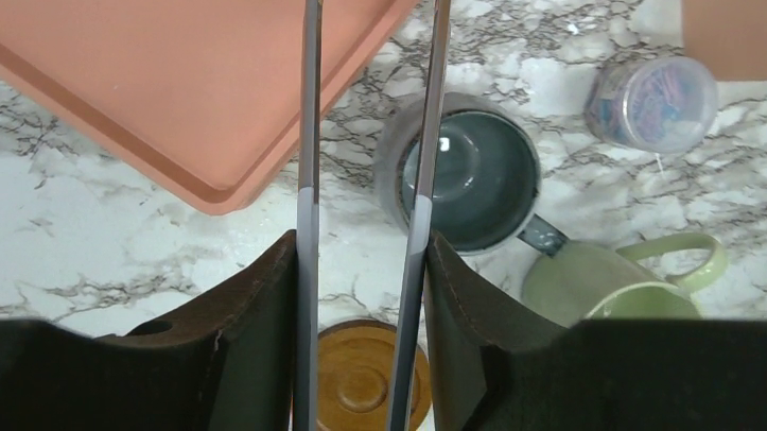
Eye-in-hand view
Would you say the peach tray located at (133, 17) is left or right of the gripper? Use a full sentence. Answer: To bring the tool in line with the peach tray, nudge it left.
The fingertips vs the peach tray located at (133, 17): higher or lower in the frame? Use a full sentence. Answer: In the frame, the fingertips appear lower than the peach tray located at (133, 17).
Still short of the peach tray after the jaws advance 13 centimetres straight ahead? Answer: Yes.
